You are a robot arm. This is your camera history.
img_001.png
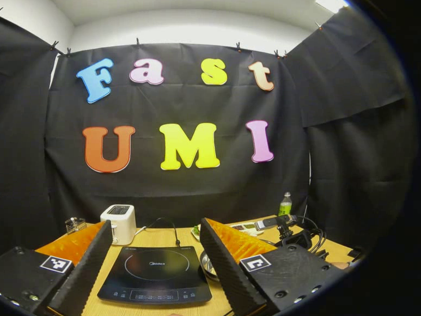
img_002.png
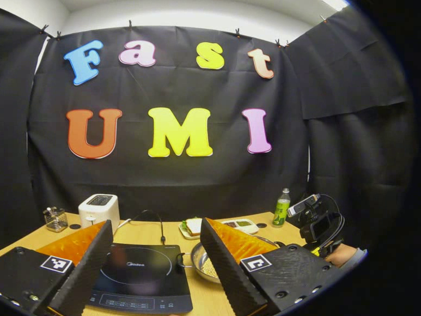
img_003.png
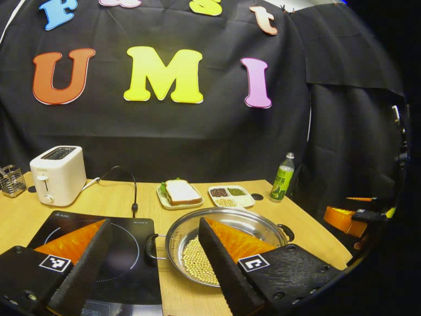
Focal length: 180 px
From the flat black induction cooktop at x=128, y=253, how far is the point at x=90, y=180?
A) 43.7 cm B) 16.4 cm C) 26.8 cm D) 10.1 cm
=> A)
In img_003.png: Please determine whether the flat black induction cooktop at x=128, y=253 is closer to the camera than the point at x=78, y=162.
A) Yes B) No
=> A)
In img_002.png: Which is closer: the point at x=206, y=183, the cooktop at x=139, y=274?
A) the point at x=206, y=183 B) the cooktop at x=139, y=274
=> B)
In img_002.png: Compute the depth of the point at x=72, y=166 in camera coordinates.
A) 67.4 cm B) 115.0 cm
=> A)
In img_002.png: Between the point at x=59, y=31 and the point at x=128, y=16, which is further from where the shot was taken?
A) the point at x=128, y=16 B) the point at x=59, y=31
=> A)
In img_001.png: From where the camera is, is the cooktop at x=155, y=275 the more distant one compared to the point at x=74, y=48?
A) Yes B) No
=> B)
